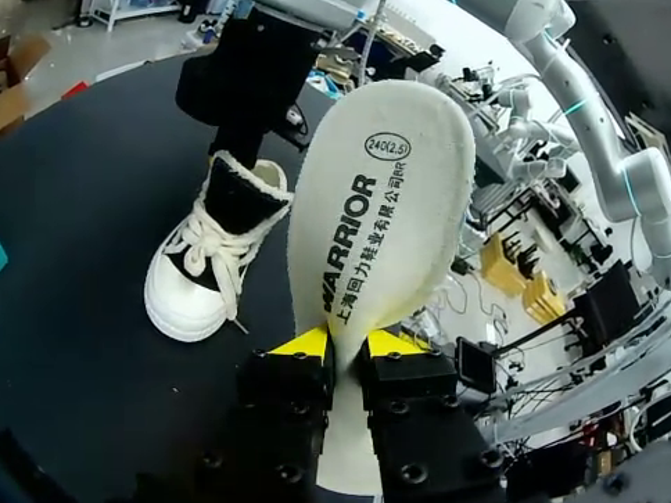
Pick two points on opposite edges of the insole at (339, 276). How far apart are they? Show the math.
Real span ≈ 5.4 cm
Edges: (288, 263), (425, 300)
Span in the image = √((425 - 288)² + (300 - 263)²) = 142 px
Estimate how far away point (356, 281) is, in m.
0.101
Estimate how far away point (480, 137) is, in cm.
172.7
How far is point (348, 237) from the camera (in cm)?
10.1
